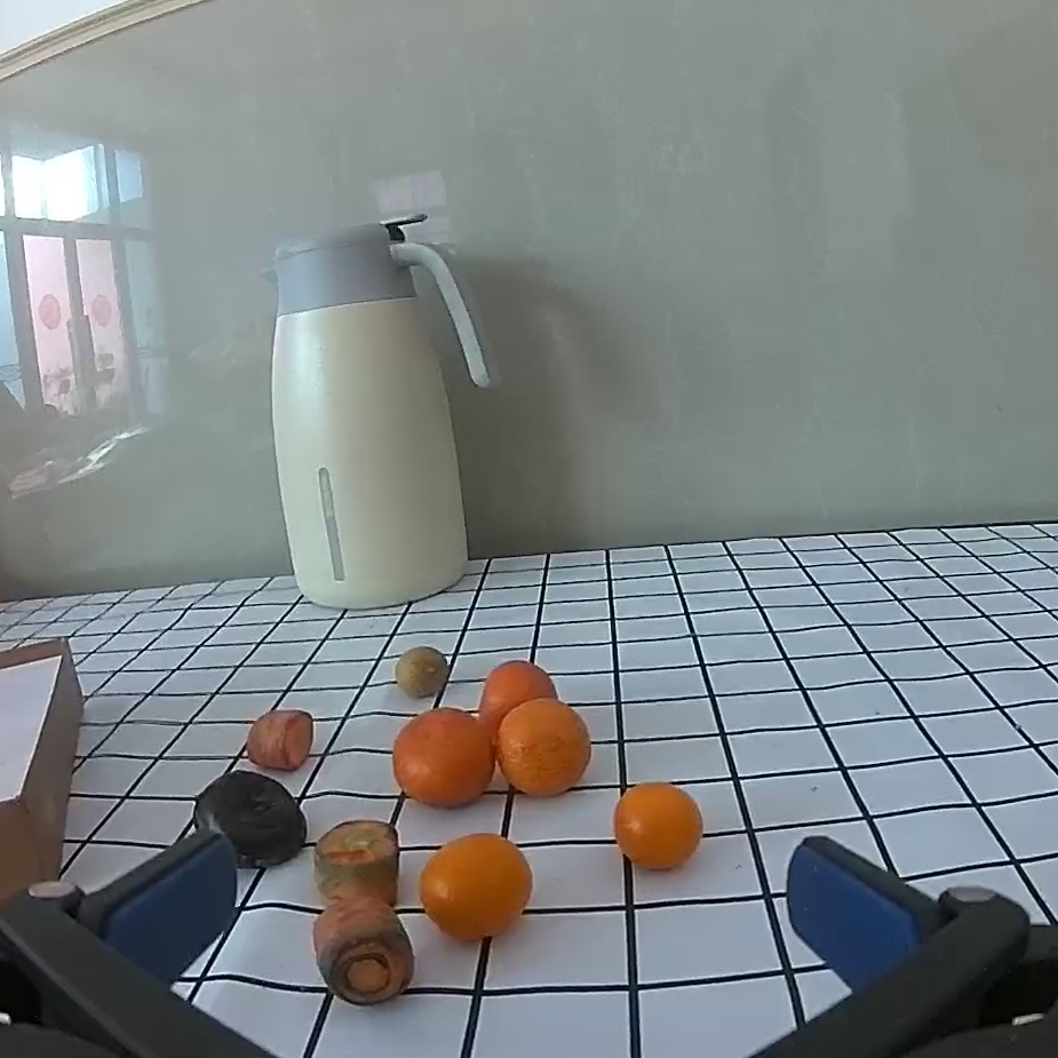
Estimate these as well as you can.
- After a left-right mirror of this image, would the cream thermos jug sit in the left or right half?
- Right
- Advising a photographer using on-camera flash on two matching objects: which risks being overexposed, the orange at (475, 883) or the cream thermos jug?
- The orange
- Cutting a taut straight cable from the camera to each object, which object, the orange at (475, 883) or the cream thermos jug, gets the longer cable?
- The cream thermos jug
